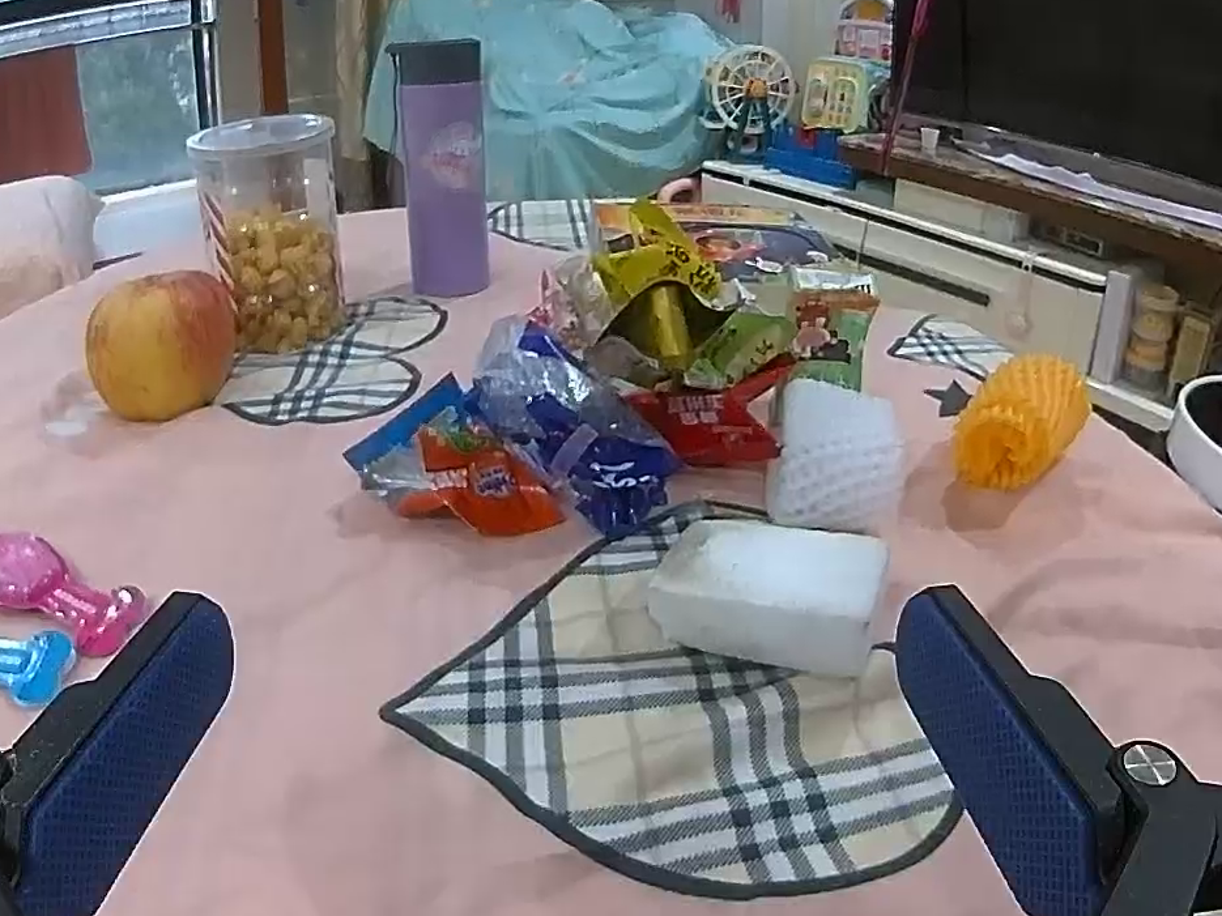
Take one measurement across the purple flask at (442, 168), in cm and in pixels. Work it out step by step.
Real size ~ 6.2 cm
Edges: (403, 172), (485, 165)
Size in the image = sqrt((485 - 403)**2 + (172 - 165)**2) = 82 px
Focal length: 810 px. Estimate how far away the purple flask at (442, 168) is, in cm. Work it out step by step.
Depth = focal length * real size / size in the image = 810 * 6.2 / 82 = 61.2 cm
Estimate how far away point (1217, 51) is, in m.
1.052
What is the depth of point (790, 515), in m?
0.328
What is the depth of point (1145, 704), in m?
0.220
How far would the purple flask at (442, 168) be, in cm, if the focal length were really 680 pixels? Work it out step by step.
Depth = focal length * real size / size in the image = 680 * 6.2 / 82 = 51.4 cm
